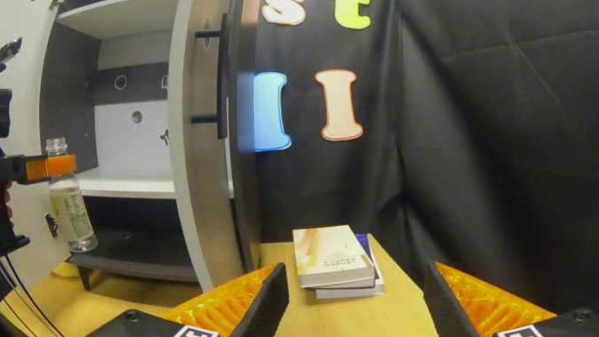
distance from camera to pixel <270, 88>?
91.5 centimetres.

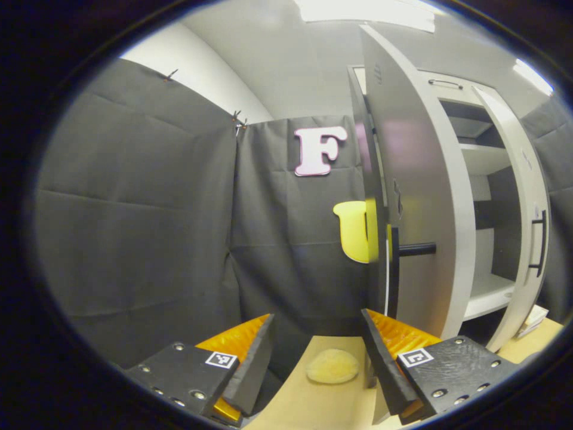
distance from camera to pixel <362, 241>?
74.3 centimetres.

